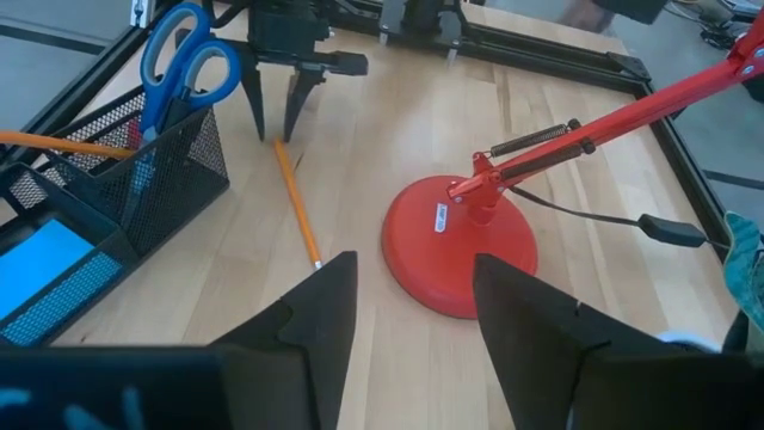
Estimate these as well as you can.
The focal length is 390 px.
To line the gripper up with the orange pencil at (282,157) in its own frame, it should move 11.5 centimeters to the left and 2.9 centimeters down.
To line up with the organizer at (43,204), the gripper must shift left.
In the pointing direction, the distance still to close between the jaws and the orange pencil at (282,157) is 30.7 centimeters.
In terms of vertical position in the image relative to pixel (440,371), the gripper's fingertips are further up.
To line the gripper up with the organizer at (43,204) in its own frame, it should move 29.4 centimeters to the left and 4.8 centimeters down.
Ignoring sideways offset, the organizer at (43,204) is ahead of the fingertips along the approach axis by 21.0 centimeters.
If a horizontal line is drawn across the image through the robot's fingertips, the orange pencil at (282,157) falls above it.
